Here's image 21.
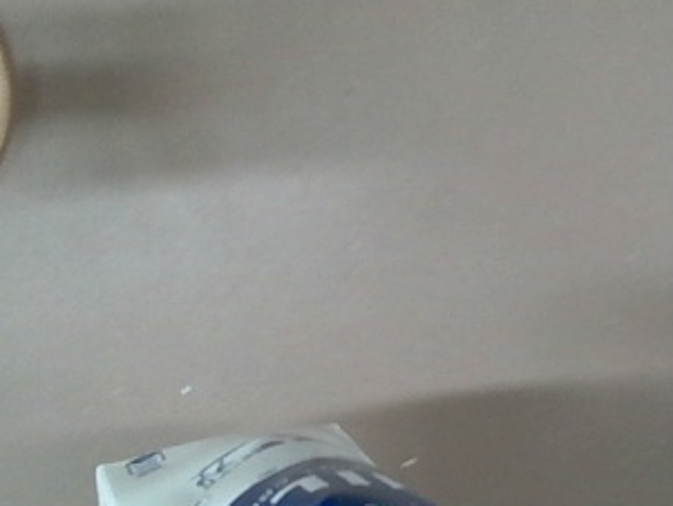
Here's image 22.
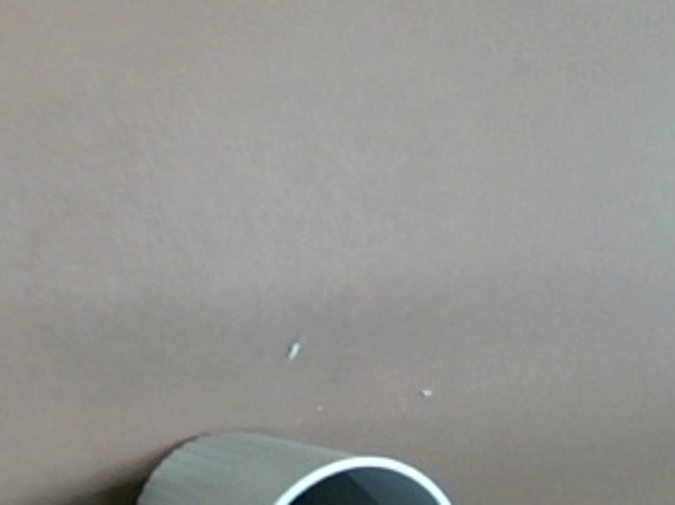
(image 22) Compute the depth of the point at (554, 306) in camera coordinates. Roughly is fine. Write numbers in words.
forty-three centimetres
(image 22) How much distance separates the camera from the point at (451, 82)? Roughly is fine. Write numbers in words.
forty-one centimetres
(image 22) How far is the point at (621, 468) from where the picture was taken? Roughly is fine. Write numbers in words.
forty-five centimetres
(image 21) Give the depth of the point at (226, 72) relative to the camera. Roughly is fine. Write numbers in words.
thirty-nine centimetres
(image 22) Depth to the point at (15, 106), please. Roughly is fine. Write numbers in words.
thirty-one centimetres
